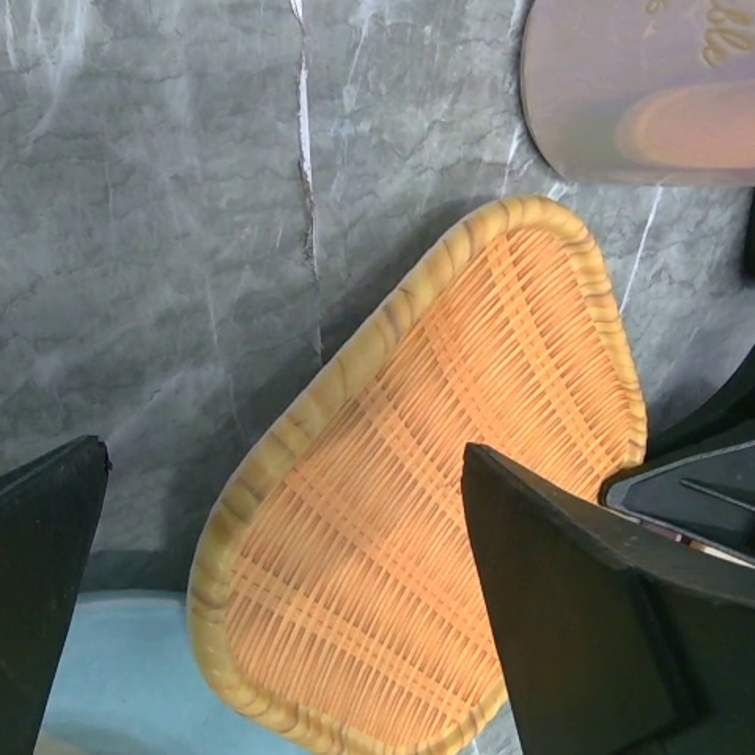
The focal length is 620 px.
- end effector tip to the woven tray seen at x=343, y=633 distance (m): 0.09
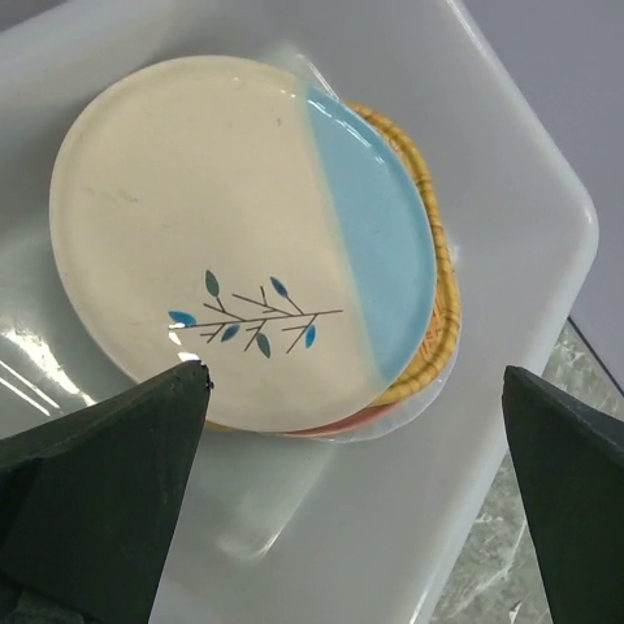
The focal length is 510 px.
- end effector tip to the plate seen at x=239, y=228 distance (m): 0.15
